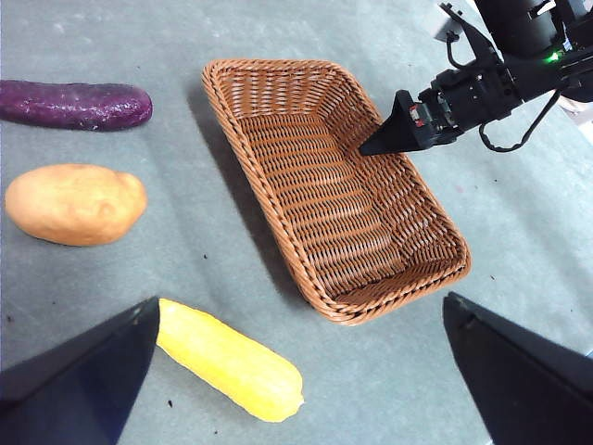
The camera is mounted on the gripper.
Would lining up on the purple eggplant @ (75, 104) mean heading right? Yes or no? No.
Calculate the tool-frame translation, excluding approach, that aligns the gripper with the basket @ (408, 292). 3.5 in right, 4.4 in down.
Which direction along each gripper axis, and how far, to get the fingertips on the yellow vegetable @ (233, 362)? 2.0 in left, 4.9 in down, 5.4 in forward.
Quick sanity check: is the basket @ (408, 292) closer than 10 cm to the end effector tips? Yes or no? No.
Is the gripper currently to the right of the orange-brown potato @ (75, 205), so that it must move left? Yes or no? Yes.
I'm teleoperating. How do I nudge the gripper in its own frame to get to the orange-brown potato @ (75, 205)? 6.3 in left, 0.8 in down, 6.9 in forward.
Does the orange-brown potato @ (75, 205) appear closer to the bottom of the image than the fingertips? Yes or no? No.
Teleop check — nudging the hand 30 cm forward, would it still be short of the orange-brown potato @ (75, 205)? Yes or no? No.
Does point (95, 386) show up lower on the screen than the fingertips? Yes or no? Yes.
